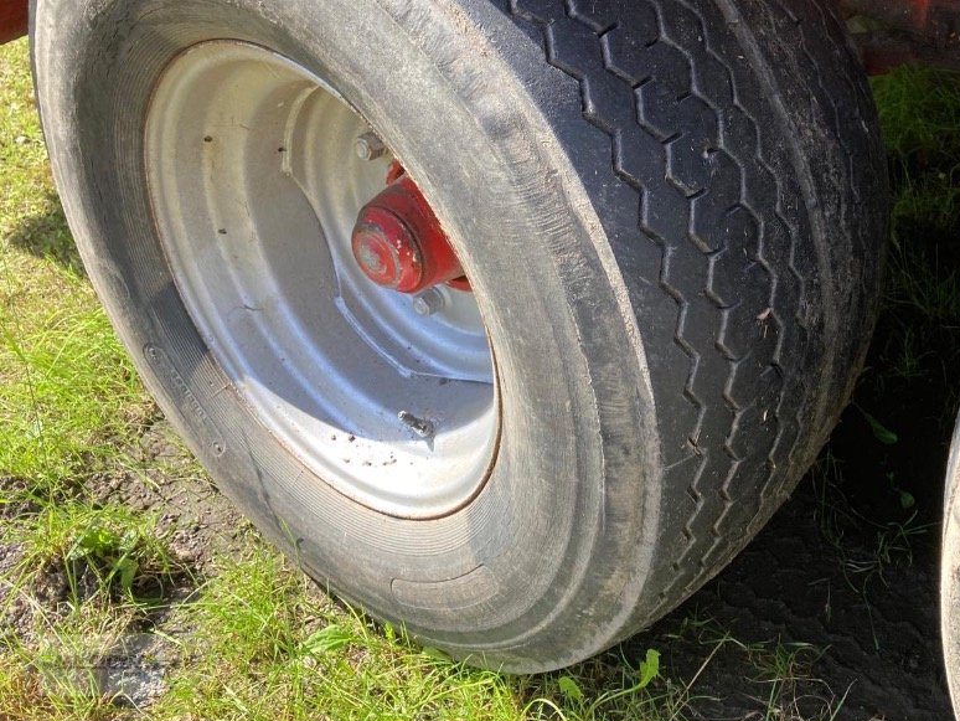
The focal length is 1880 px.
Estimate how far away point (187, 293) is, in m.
2.418
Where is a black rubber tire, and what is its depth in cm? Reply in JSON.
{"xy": [507, 111], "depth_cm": 182.1}
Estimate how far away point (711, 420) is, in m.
1.900
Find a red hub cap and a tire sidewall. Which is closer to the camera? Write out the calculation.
Red hub cap: pixel (403, 240), depth: about 221.0 cm
Tire sidewall: pixel (455, 160), depth: about 186.1 cm
Compare the depths: 186.1 < 221.0
Closer: tire sidewall
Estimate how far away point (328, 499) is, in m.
2.308
